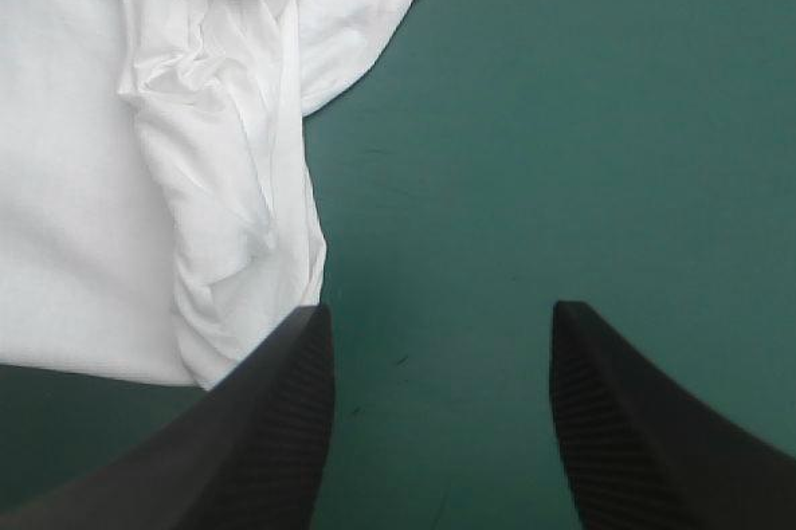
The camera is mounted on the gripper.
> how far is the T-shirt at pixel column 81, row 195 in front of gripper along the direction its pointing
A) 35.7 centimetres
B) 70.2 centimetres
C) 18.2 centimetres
C
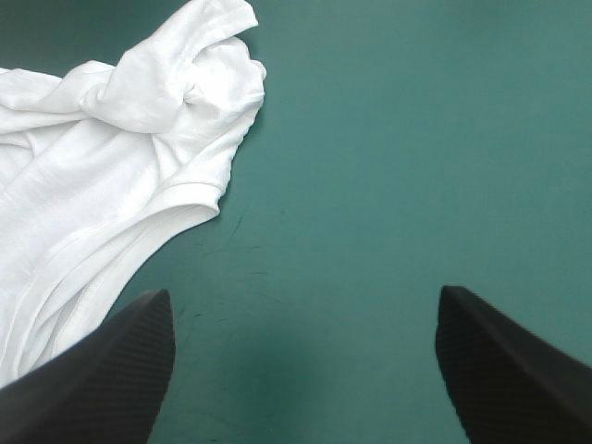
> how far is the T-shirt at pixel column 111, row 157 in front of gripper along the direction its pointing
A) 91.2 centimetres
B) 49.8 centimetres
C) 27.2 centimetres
C
